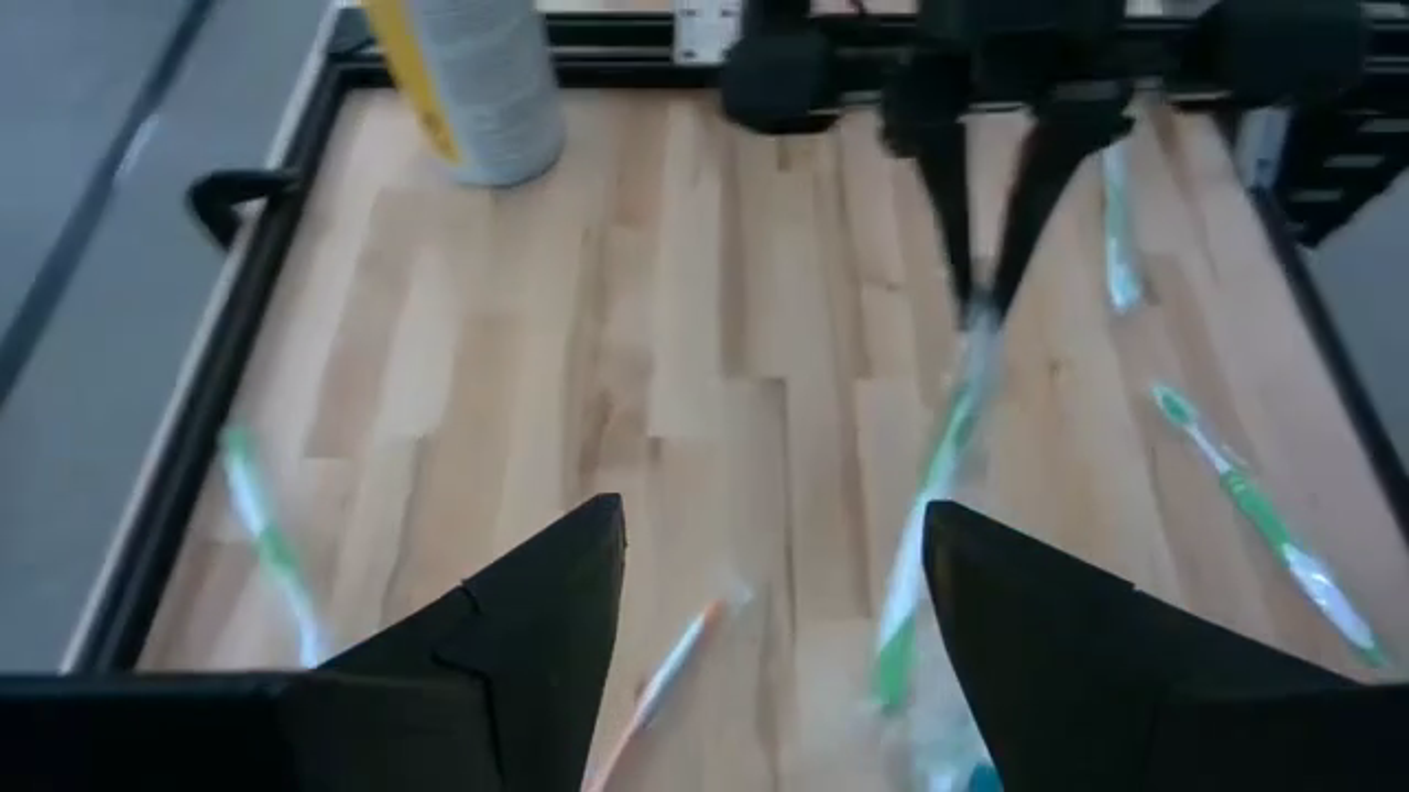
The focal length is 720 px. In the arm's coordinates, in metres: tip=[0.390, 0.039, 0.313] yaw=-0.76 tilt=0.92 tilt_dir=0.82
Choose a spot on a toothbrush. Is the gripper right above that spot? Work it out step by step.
Toothbrush: at (1308, 570)
Spot straight below the gripper: (741, 761)
Offset right in the picture ~ 0.325 m
Offset up in the picture ~ 0.094 m
Picture right, in the arm's axes = (cos(yaw), sin(yaw)) = (cos(-0.76), sin(-0.76)) = (0.725, -0.689)
Picture up, in the arm's axes = (-sin(yaw), cos(yaw)) = (0.689, 0.725)
Move = offset right * picture right + offset up * picture up = 0.325 * (0.725, -0.689) + 0.094 * (0.689, 0.725) = (0.300, -0.156) m
New position = tip + move = (0.390, 0.039) + (0.300, -0.156) = (0.690, -0.117) m
Length of the move = sqrt(0.300**2 + (-0.156)**2) = 0.338 m
Lined up (within 0.02 m)? 0.338 >= 0.02, so no
